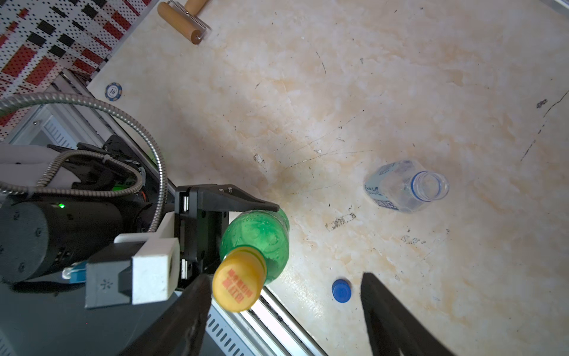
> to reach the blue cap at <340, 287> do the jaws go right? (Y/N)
Y
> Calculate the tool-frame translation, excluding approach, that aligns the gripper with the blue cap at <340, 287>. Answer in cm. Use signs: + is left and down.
-9.2, +22.8
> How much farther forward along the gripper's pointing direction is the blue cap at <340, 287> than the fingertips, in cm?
16.6
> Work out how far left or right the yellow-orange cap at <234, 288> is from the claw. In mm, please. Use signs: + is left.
+30
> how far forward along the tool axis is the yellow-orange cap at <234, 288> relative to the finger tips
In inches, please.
0.4
